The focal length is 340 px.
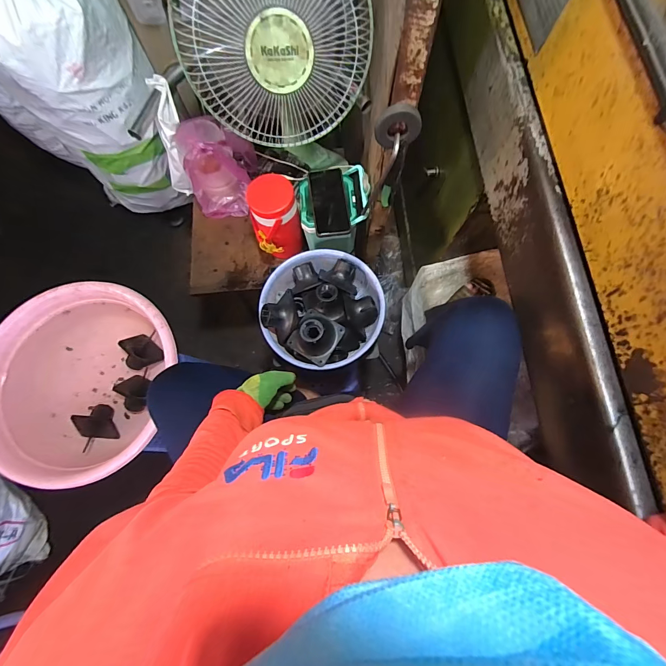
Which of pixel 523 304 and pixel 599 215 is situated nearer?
pixel 599 215

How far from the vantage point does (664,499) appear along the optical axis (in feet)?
1.20

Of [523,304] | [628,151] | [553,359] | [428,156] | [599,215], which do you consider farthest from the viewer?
[428,156]

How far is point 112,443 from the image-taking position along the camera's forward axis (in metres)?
0.78

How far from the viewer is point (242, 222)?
37.95 inches

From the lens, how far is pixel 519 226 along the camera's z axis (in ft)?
1.83

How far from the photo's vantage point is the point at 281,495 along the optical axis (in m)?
0.24

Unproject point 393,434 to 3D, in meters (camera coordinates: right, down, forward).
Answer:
(0.055, 0.092, 0.307)

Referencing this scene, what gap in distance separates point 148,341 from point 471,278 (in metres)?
0.86

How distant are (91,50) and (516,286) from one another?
108.4cm

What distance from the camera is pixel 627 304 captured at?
395 millimetres

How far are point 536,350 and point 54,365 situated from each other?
1037mm

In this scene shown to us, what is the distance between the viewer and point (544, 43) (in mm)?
500

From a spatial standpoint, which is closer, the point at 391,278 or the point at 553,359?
the point at 553,359

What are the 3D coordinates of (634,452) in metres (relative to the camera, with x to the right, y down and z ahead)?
(0.353, 0.140, 0.398)

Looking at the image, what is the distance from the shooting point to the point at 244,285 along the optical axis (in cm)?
90.8

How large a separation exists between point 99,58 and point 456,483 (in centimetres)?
117.1

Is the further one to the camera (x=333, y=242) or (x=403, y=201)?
(x=403, y=201)

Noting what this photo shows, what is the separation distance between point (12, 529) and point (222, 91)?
148.0 cm

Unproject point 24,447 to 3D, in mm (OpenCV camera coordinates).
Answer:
(-656, 243, 720)

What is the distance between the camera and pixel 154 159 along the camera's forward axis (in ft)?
3.68

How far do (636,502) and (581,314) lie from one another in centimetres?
22.8

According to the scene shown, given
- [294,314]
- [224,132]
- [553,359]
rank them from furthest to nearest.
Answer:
[224,132] > [294,314] > [553,359]
